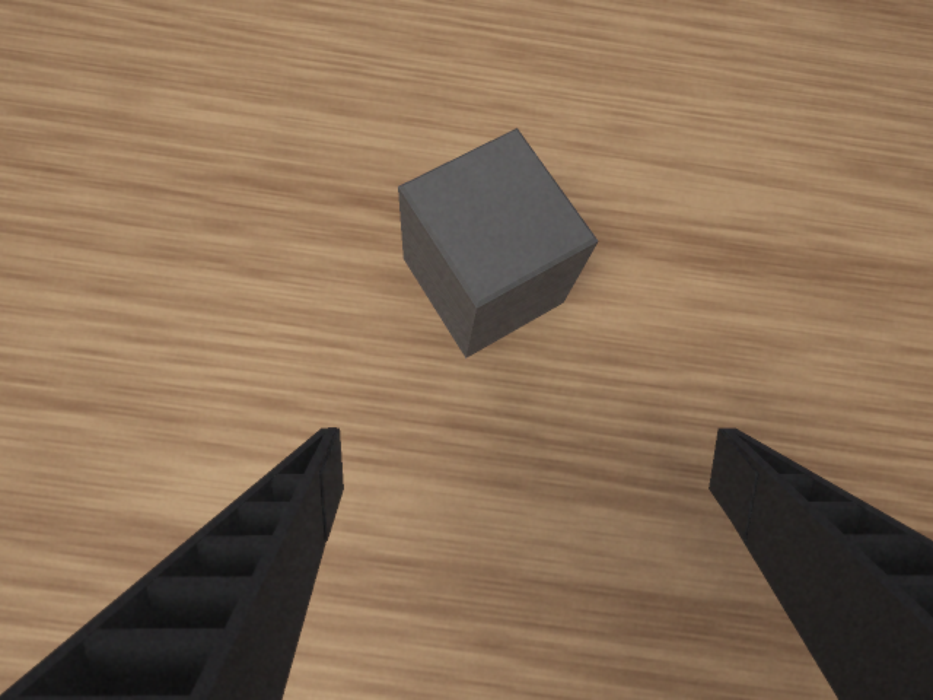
How far are the fingers' ends from the block at column 492, row 241 in inches? Just the number. 3.3
How far are the fingers' ends from point column 682, row 671 in inches? Just the number. 5.2
How far are the fingers' ends from point column 599, row 477 in inches? Just the number. 4.1
